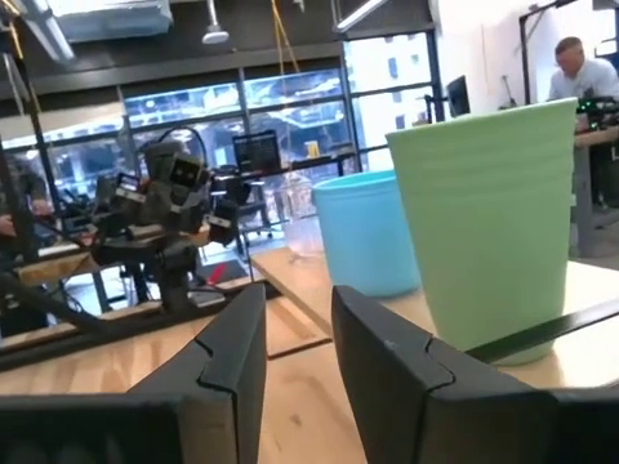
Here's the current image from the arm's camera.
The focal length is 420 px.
Is the green cup at [491, 221] on the gripper's right or left side? Tell me briefly.
Answer:
right
Forward distance along the gripper's axis, fingertips to the green cup at [491, 221]? Tell me briefly.
Answer:
8.0 cm more.
